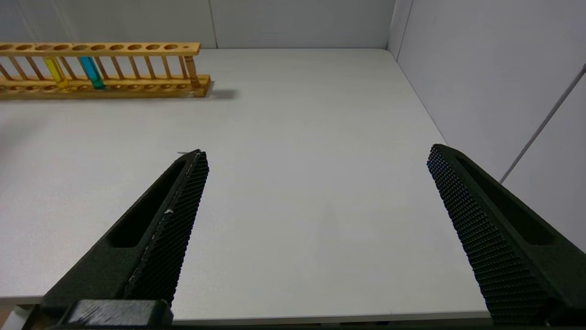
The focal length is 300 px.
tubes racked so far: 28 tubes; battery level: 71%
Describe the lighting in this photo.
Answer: The lighting is dim and fairly even, with only soft shadows on the white surface.
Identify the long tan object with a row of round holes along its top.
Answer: It is a test tube rack.
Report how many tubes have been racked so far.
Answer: 28 tubes
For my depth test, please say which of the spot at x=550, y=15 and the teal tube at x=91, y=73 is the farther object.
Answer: The teal tube at x=91, y=73
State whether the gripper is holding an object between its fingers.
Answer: No, it's empty.
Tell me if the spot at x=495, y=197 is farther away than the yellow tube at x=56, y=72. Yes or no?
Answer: No
